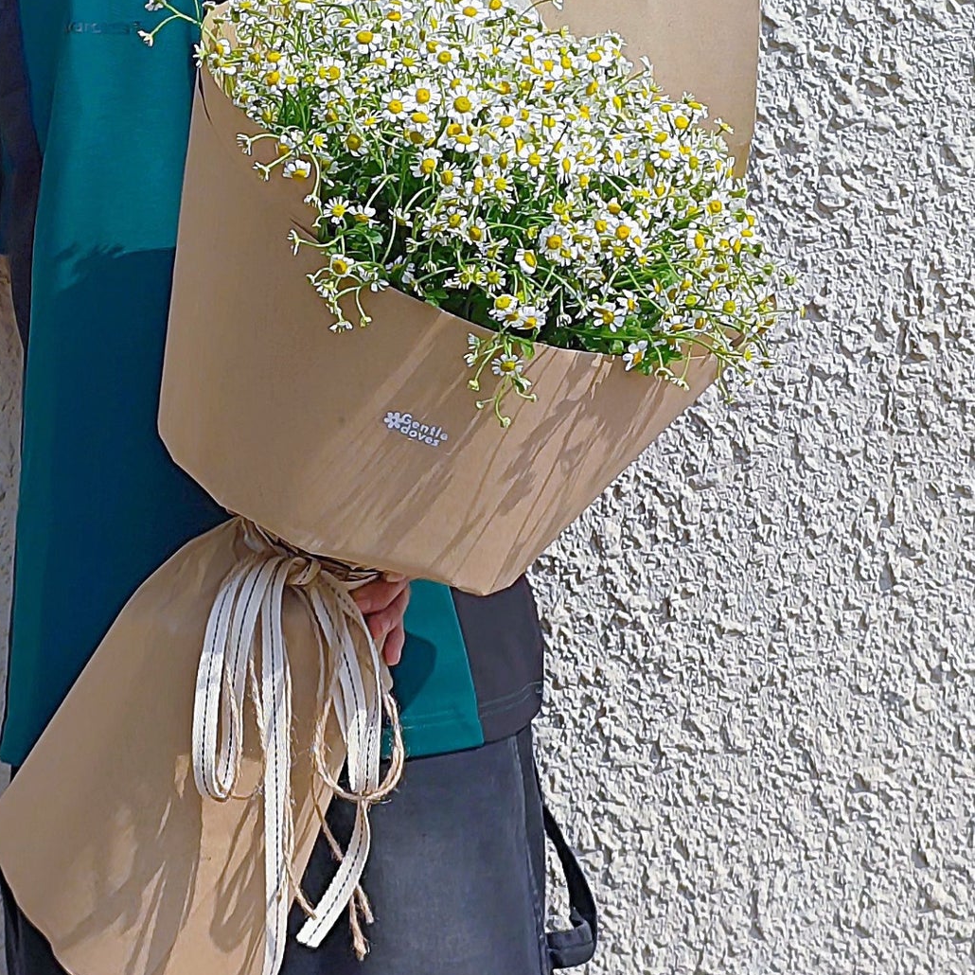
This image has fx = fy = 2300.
the surface at <450, 283> distance to camera:
1.31 m
distance from camera to the kraft paper wrapping near <324, 488>:
1.38 m
camera-to-bouquet near <381, 418> distance:
1.35 m
farther object (the surface at <93, 709> | the surface at <424, 81>):
the surface at <93, 709>
the bouquet near <381, 418> / the white ribbon near <270, 699> distance:
0.22 m
